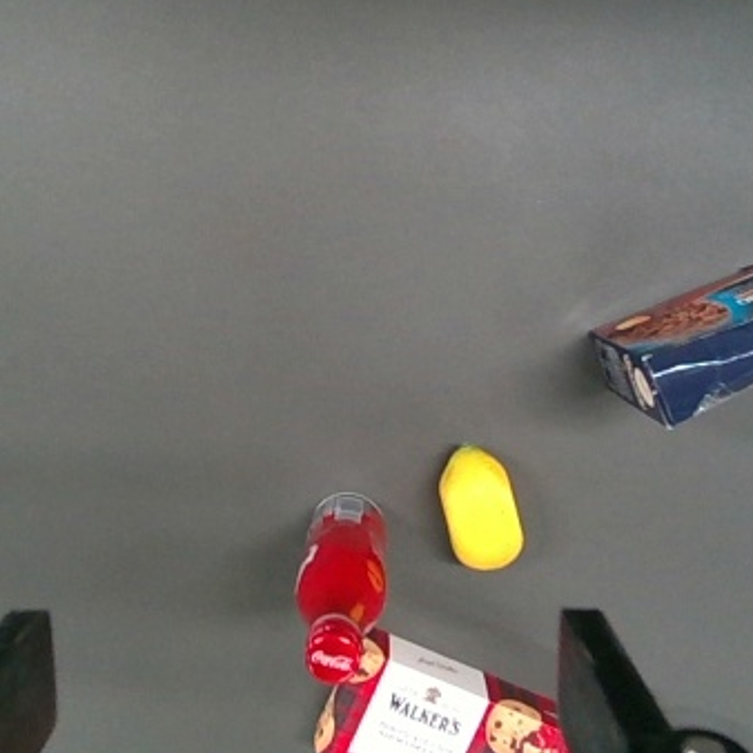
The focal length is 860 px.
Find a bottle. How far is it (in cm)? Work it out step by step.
Location: (344, 569)
Edges: (297, 588), (384, 588)
Apparent size = 384 − 297 = 87 px
Physical size ≈ 4.9 cm
Depth = focal length × physical size ÷ apparent size = 860 × 4.9 ÷ 87 = 48.4 cm
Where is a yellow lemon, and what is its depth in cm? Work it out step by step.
Location: (477, 495)
Edges: (464, 446), (495, 569)
Apparent size = √((495 − 464)² + (569 − 446)²) = 127 px
Physical size ≈ 8.2 cm
Depth = focal length × physical size ÷ apparent size = 860 × 8.2 ÷ 127 = 55.5 cm
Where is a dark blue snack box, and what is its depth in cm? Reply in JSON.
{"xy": [720, 339], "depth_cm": 46.5}
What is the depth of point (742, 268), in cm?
57.9
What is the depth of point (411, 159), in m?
0.575
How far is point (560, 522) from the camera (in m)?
0.600
